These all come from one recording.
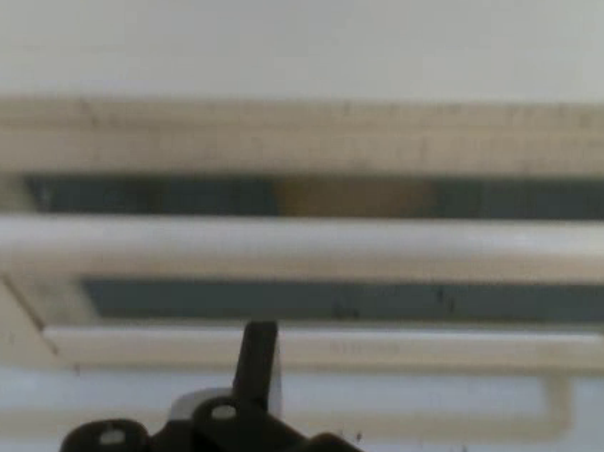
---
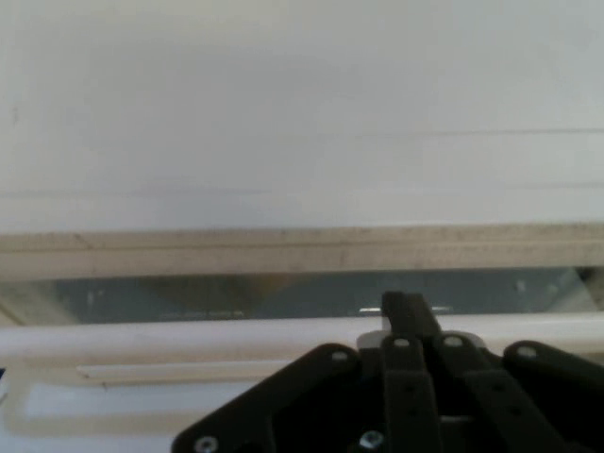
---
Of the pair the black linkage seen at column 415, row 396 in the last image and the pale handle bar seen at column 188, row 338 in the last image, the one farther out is the pale handle bar.
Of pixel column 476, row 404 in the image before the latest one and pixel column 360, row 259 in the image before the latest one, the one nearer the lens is pixel column 360, row 259 in the image before the latest one.
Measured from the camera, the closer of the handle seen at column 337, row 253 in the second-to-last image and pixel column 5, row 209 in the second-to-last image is the handle seen at column 337, row 253 in the second-to-last image.
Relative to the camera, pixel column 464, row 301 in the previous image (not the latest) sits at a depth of 0.491 metres.
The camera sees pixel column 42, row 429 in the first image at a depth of 0.581 metres.
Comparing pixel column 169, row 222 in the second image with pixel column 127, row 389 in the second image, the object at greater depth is pixel column 127, row 389 in the second image.
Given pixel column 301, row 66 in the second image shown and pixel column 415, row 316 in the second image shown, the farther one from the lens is pixel column 301, row 66 in the second image shown.
